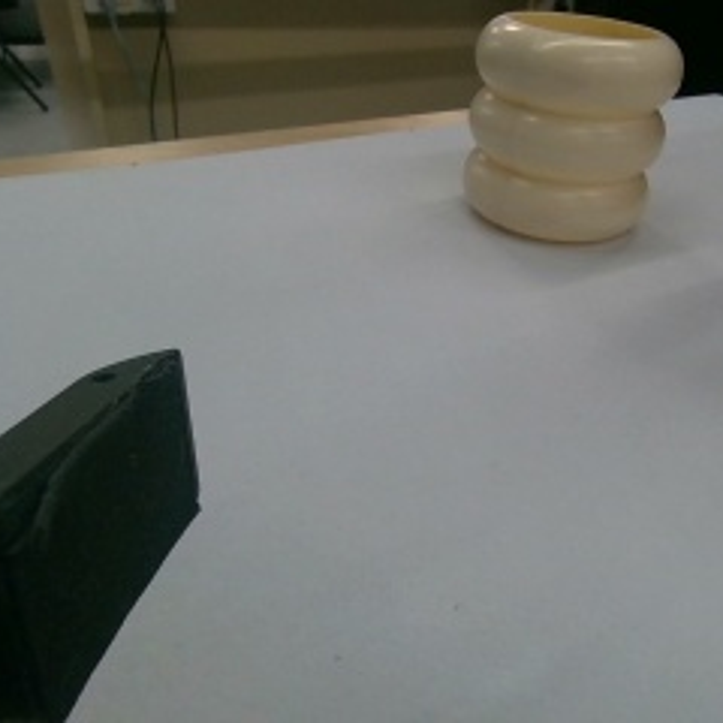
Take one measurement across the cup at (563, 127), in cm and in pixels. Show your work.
True size ≈ 9.6 cm
Opposite edges: (470, 114), (661, 141)
Apparent size = sqrt((661 - 470)^2 + (141 - 114)^2) = 193 px
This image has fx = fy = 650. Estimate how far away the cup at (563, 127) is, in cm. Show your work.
Distance from the camera = focal length * true size / apparent size = 650 * 9.6 / 193 = 32.3 cm
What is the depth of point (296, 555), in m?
0.169
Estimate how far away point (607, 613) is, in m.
0.161
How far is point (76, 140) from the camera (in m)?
1.599
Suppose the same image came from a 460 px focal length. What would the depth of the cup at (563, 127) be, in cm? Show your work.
Distance from the camera = focal length * true size / apparent size = 460 * 9.6 / 193 = 22.9 cm
